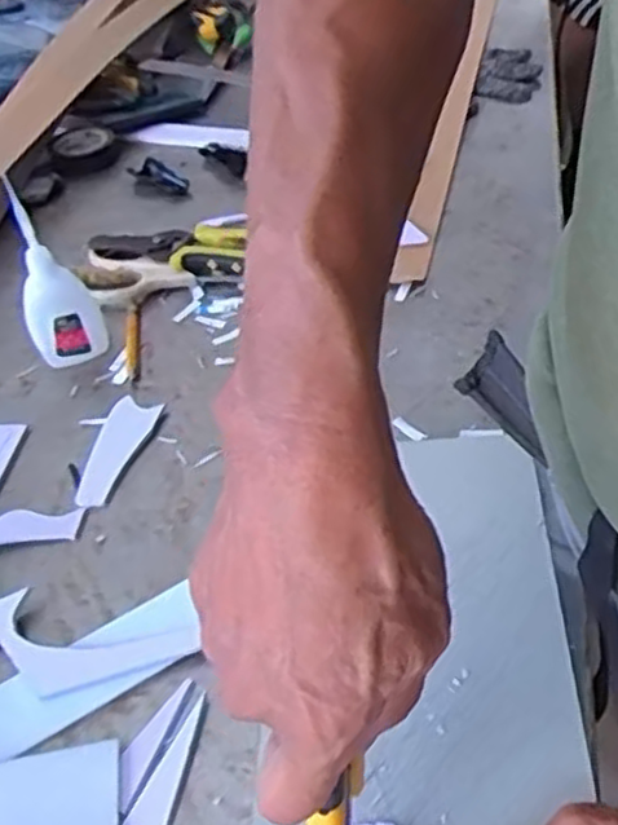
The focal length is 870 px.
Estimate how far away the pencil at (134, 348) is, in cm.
57.7
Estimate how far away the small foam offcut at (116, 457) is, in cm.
50.6
